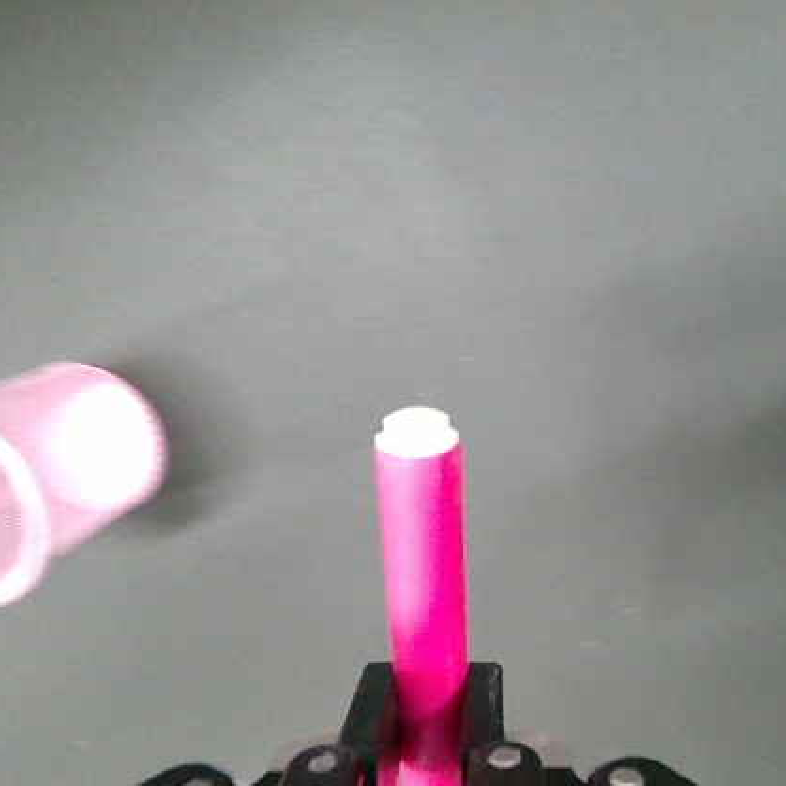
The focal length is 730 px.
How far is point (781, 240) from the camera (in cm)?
31.0
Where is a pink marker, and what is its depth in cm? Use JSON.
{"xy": [418, 452], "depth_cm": 12.7}
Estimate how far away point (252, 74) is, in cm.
31.8
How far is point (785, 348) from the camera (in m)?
0.32
